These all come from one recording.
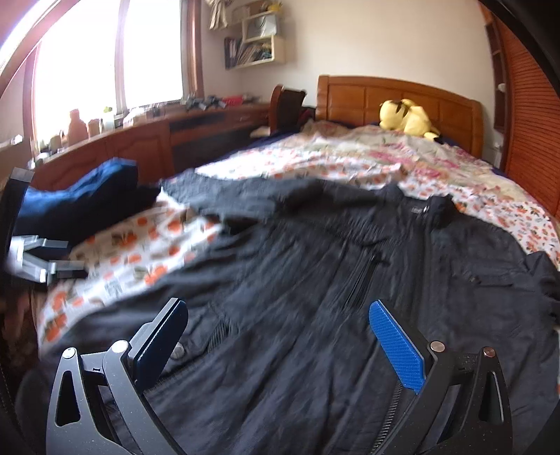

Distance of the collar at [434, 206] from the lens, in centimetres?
31.0cm
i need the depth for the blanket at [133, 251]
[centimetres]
28.3cm
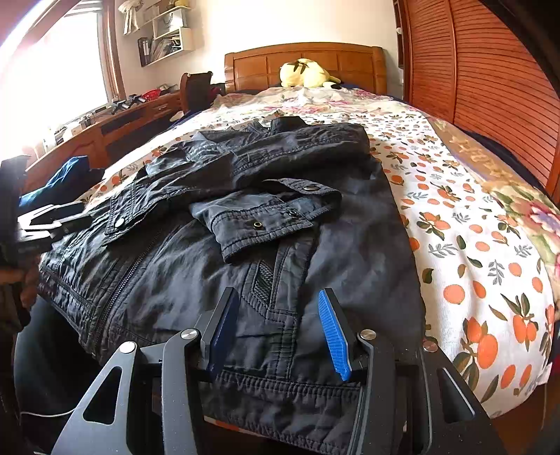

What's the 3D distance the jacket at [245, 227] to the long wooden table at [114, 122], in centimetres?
158.4cm
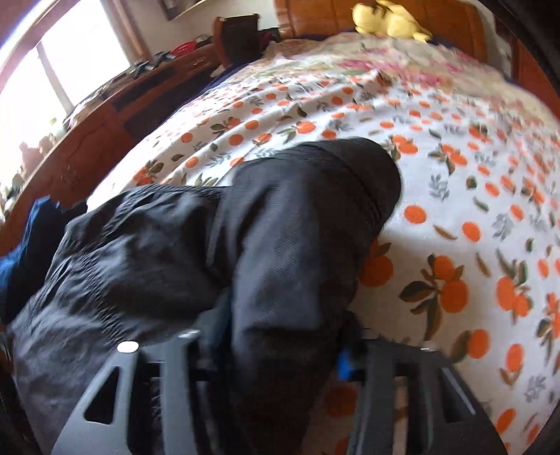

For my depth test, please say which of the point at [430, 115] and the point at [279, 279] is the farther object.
The point at [430, 115]
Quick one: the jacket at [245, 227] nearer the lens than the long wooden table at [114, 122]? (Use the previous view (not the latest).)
Yes
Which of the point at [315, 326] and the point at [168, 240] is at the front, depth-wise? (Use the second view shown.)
The point at [315, 326]
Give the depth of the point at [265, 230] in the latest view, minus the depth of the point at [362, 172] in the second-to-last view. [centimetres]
-18.3cm
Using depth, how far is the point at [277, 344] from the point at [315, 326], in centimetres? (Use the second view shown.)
2.5cm
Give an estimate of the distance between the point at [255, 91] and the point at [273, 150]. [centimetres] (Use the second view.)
165.0cm
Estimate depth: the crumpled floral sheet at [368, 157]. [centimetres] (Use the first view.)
75.2cm
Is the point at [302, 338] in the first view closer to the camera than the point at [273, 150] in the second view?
Yes
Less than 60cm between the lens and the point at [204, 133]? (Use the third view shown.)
Yes
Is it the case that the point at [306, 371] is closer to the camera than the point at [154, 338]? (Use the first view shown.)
No
